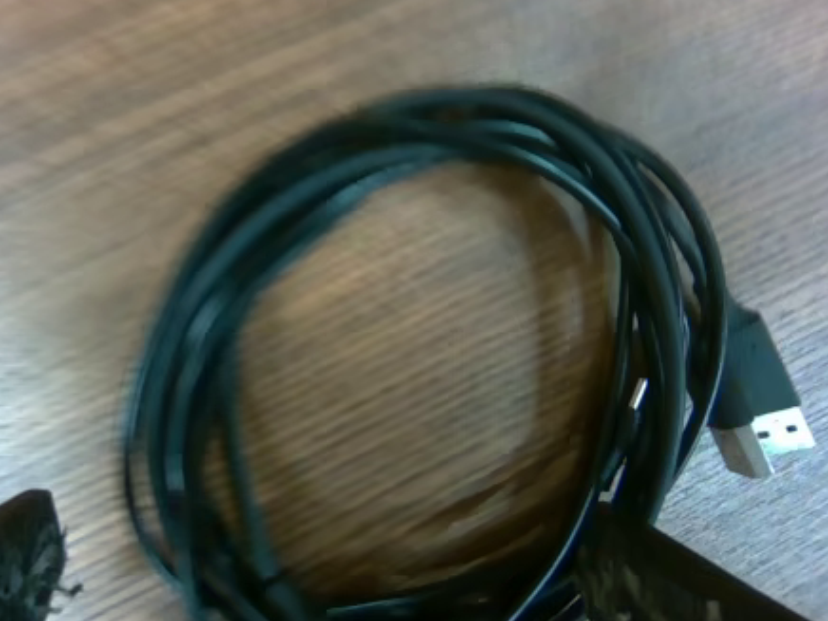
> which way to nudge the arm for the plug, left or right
right
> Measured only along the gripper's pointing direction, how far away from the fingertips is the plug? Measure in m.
about 0.044 metres
